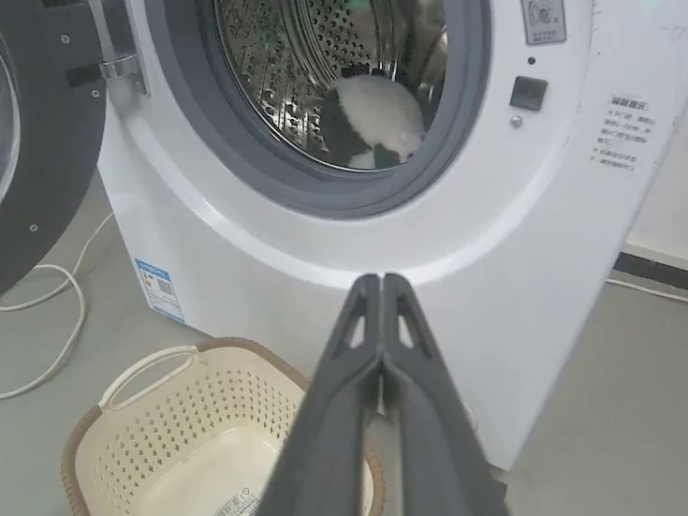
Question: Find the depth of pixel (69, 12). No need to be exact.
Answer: Its depth is about 43 cm.

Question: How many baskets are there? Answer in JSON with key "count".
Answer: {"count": 1}

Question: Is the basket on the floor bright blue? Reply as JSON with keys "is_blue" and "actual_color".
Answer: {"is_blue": false, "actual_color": "cream with a brown rim"}

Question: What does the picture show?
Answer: A gripper points toward an open white front-loading washing machine with a black-and-white item in its drum, and an empty-looking cream basket sits on the floor in front.

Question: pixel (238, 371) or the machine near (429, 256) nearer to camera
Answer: The machine near (429, 256), by the look of it.

